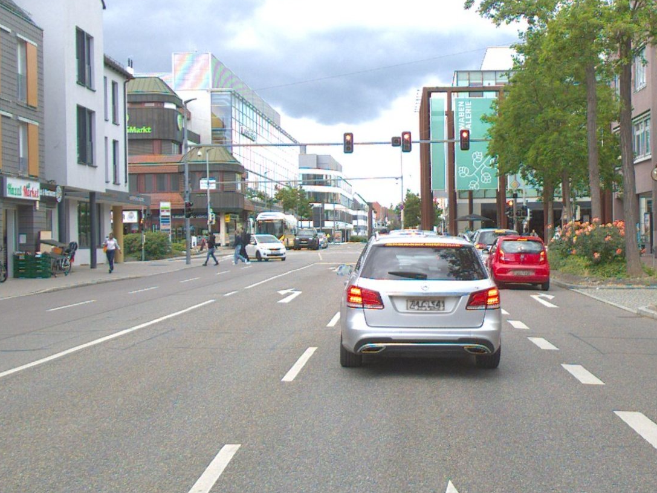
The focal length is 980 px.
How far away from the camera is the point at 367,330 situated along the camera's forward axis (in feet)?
33.1

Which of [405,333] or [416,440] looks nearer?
[416,440]

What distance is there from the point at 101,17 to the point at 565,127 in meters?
21.5

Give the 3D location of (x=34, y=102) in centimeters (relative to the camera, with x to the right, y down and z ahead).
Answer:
(-1070, -503, 3694)

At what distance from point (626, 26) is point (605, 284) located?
6.79m

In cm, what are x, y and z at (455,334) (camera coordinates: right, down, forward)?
(132, 87, 1004)

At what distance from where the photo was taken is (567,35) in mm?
26662

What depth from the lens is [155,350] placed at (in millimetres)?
12599

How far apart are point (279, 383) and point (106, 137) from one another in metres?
46.8

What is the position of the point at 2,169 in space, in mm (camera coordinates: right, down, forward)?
(-10872, -2464, 34045)

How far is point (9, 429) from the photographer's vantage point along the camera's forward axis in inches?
304

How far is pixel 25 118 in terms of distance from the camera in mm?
36254

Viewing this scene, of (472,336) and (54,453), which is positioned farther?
(472,336)

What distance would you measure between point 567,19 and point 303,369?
62.0 ft

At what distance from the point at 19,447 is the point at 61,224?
3523 centimetres

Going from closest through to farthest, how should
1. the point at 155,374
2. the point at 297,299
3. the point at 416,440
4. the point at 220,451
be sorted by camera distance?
1. the point at 220,451
2. the point at 416,440
3. the point at 155,374
4. the point at 297,299

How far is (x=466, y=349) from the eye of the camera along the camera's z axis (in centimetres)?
1001

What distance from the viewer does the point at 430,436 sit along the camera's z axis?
729 cm

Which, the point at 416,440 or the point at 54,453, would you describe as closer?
the point at 54,453

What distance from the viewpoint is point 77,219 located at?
164 ft

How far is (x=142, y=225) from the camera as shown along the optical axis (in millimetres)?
78727

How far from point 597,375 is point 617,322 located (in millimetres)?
6937

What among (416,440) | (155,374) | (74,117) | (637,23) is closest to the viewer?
(416,440)
